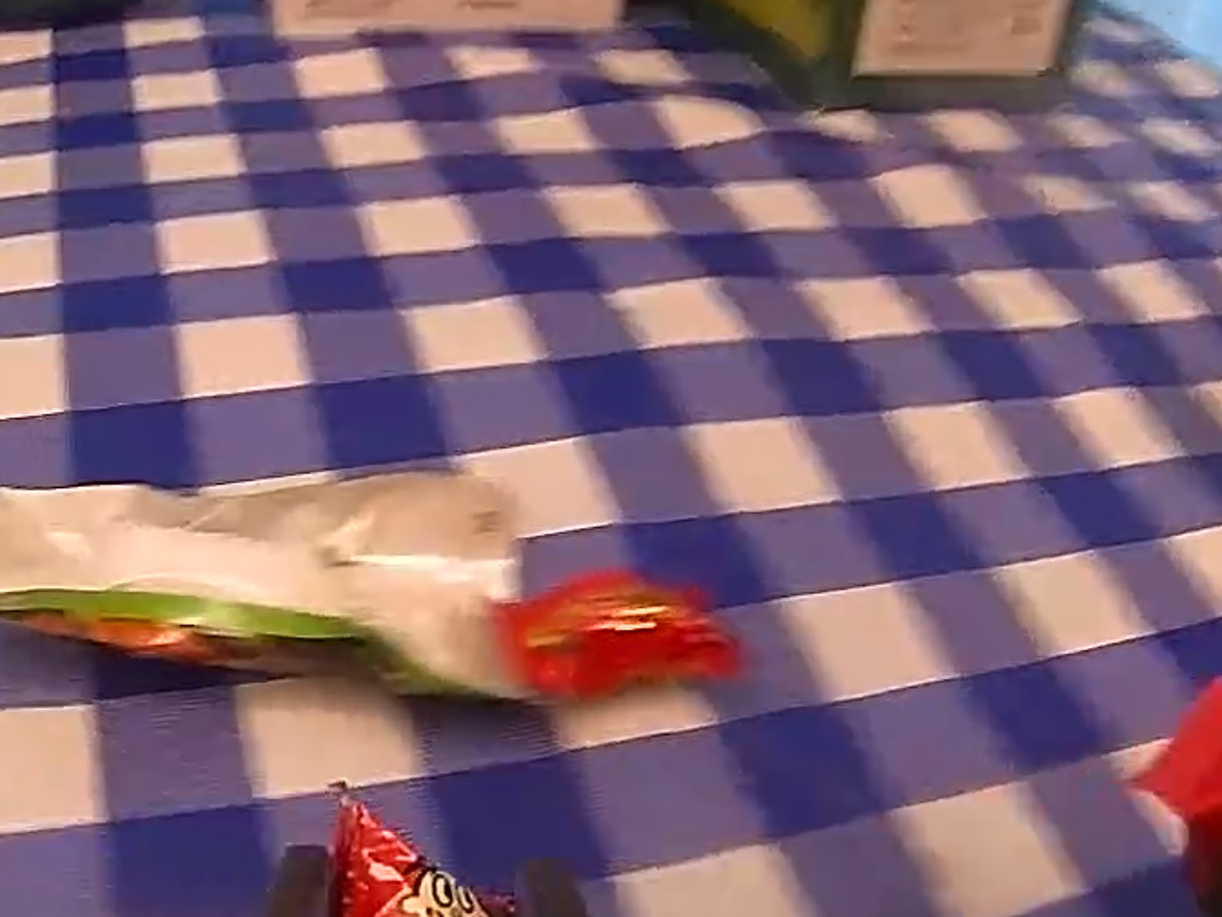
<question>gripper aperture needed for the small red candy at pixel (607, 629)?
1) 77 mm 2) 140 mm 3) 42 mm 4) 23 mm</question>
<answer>4) 23 mm</answer>
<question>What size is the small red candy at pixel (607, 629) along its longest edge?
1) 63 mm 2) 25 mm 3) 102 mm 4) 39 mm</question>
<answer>4) 39 mm</answer>
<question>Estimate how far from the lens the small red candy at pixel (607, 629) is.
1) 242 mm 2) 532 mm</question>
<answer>1) 242 mm</answer>
